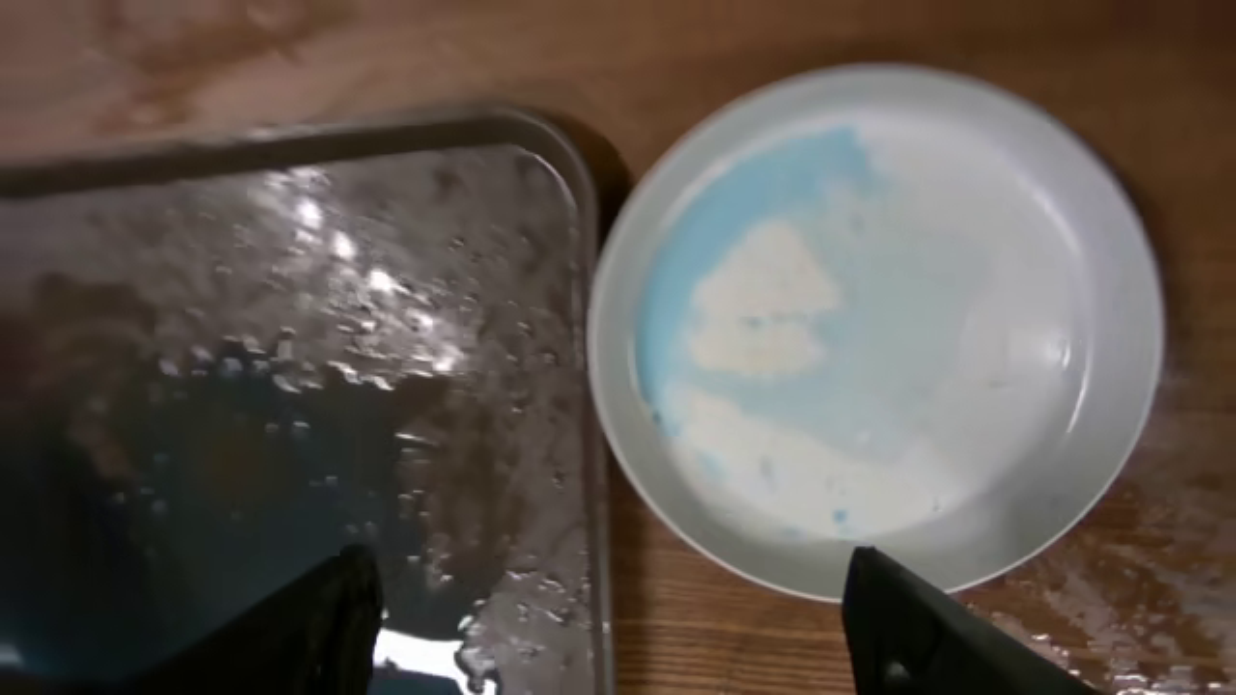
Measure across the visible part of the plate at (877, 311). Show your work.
Real span ≈ 19.2 cm
Edges: (589, 333), (1161, 333)
Span in the image = 1161 − 589 = 572 px
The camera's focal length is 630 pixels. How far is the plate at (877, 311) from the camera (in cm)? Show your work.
Distance = focal length × real span / span in the image = 630 × 19.2 / 572 = 21.1 cm
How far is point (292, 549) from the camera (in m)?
0.311
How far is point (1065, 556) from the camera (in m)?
0.231
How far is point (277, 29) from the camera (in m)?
0.295
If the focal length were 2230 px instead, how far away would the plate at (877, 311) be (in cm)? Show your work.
Distance = focal length × real span / span in the image = 2230 × 19.2 / 572 = 74.9 cm
